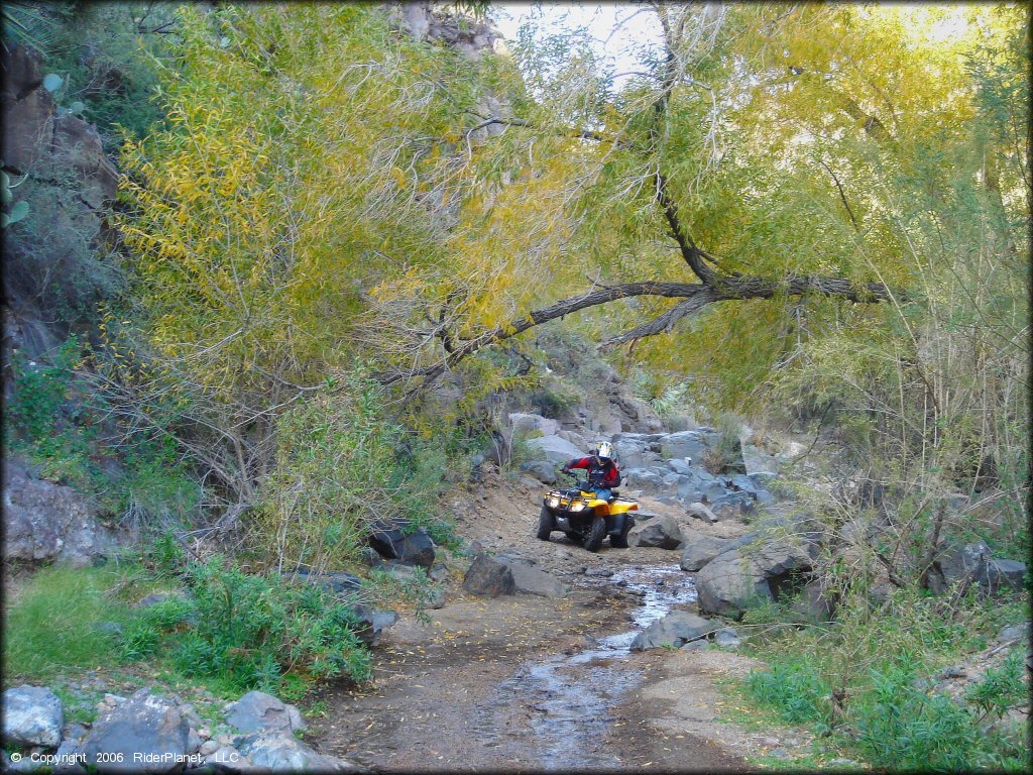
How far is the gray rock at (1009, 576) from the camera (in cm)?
751.2
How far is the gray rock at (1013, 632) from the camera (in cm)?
638.7
